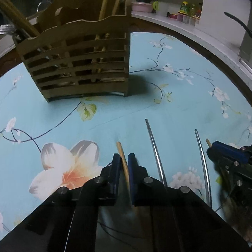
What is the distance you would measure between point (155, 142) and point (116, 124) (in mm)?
52

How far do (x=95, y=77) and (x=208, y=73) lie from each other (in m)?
0.283

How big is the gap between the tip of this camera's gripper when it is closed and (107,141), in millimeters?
26

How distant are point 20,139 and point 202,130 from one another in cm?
27.4

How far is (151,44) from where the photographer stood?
30.2cm

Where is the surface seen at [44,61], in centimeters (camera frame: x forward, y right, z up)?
(10.9, -10.3, 8.4)

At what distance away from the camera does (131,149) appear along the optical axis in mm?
132

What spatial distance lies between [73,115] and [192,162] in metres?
0.166

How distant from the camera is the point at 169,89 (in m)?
0.187

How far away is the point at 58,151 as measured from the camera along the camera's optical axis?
0.126 meters

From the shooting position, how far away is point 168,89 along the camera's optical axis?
187mm

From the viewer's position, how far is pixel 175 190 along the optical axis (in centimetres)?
6.6

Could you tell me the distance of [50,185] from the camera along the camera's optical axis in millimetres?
104

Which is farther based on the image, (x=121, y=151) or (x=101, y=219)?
(x=121, y=151)

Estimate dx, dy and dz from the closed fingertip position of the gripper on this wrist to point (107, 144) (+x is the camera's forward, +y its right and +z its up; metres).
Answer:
(0.004, -0.018, 0.016)

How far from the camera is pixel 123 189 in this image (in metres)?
0.109

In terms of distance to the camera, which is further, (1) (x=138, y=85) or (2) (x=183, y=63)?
(2) (x=183, y=63)

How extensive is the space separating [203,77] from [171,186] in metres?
0.250

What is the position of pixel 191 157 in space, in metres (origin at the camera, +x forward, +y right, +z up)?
(0.127, 0.080, -0.038)

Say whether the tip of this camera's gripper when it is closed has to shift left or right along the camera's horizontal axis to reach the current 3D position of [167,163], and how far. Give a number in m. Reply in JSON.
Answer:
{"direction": "right", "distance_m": 0.050}

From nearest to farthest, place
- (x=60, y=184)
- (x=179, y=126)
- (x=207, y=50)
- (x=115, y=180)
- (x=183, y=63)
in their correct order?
(x=115, y=180), (x=60, y=184), (x=179, y=126), (x=183, y=63), (x=207, y=50)

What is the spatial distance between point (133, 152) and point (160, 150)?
0.032 metres

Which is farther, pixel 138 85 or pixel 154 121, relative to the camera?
pixel 138 85

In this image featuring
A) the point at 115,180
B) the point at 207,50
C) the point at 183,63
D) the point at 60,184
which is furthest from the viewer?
the point at 207,50

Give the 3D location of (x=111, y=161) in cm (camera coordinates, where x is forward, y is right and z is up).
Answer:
(12.4, -1.5, -3.9)

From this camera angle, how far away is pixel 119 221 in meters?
0.091

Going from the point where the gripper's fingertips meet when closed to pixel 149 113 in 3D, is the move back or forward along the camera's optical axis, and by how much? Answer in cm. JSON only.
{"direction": "forward", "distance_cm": 2.8}
